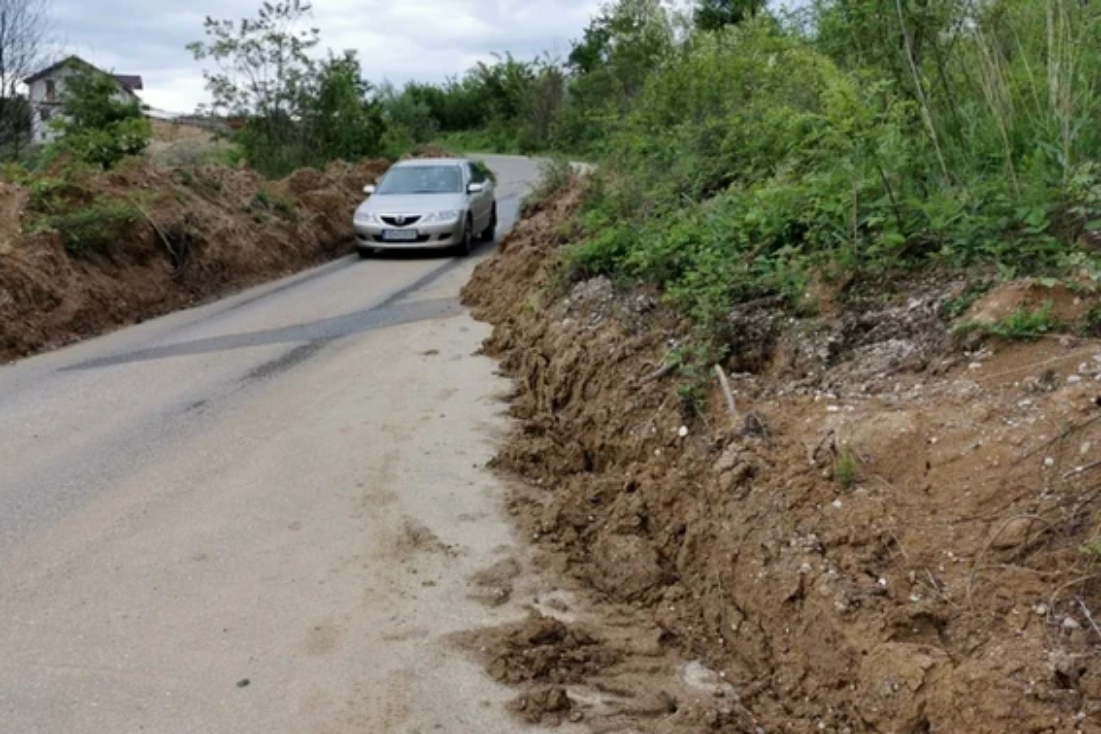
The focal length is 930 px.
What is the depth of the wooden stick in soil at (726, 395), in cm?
503.1
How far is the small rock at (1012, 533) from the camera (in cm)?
327.0
